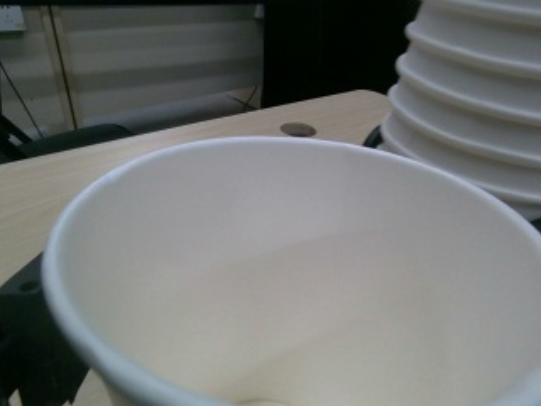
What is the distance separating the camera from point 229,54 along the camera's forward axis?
5.777 feet

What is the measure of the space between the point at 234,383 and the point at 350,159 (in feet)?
0.27

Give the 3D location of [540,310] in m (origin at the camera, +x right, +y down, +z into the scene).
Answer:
(0.045, 0.018, 0.064)

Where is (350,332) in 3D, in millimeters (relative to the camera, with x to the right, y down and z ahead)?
(23, 37, 105)

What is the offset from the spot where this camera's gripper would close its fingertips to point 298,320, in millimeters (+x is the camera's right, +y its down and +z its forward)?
(4, 30, 0)

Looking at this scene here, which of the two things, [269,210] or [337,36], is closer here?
[269,210]

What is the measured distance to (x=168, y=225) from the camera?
88 millimetres

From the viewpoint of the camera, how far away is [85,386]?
0.610ft

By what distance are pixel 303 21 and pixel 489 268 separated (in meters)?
1.37

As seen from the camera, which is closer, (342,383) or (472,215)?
(472,215)

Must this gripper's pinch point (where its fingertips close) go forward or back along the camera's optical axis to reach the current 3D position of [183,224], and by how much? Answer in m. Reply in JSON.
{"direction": "back", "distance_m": 0.022}

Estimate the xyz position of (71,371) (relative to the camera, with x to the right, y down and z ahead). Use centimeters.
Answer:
(-3.7, 3.1, 6.5)

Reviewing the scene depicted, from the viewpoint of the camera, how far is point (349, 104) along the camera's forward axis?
0.62m

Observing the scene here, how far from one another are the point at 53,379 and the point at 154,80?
1663 millimetres

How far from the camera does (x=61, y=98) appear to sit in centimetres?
133.3

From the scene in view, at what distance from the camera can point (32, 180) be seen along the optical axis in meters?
0.34

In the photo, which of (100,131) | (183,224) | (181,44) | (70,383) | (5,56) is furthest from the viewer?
(181,44)

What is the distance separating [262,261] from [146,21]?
1585 millimetres

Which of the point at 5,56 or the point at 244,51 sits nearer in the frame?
the point at 5,56

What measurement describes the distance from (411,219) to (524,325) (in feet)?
0.12

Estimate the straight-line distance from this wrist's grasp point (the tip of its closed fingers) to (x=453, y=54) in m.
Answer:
0.08

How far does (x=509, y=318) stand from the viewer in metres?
0.07

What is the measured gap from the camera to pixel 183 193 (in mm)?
89

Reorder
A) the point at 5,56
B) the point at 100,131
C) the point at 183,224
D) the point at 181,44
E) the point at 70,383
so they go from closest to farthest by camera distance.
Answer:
the point at 70,383 → the point at 183,224 → the point at 100,131 → the point at 5,56 → the point at 181,44

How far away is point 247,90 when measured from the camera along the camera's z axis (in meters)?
1.95

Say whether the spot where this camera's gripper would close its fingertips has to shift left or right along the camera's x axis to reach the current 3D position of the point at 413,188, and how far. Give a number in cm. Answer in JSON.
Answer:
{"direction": "right", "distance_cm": 3.2}

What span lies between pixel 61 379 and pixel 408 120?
14.2 centimetres
